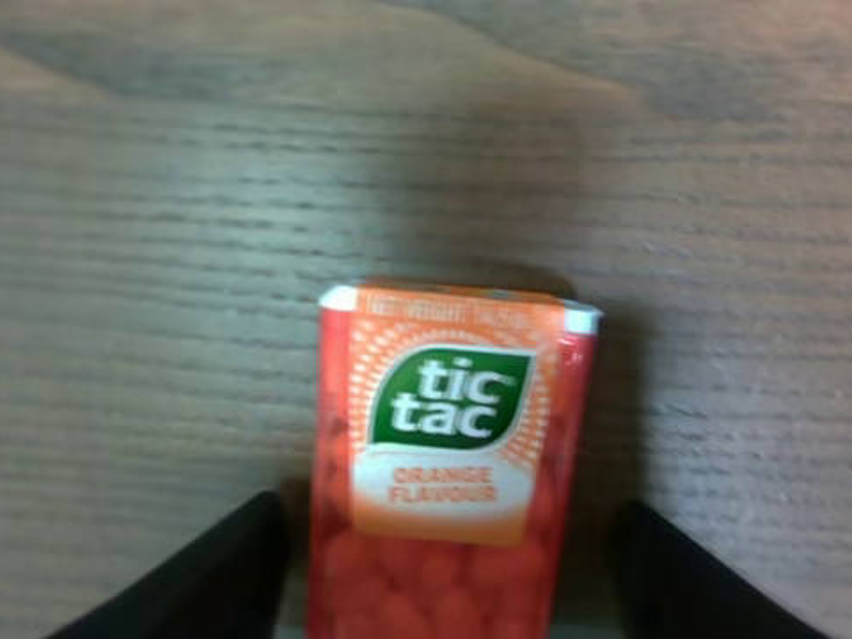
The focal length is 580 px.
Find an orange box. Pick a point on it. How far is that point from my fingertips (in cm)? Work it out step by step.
Where the fingertips would meet: at (439, 534), depth ≈ 9.6 cm
Orange box: at (457, 362), depth ≈ 7.9 cm
Ahead = object depth - fingertip depth = 7.9 - 9.6 = -1.7 cm
Right of the fingertips ≈ 0.2 cm
Down from the fingertips ≈ -3.0 cm
Straight-line distance = √(ahead² + right² + down²) = √((-1.7)² + 0.2² + (-3.0)²) = 3.5 cm
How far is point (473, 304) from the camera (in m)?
0.077
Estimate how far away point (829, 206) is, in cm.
9.2
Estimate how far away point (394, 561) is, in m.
0.083
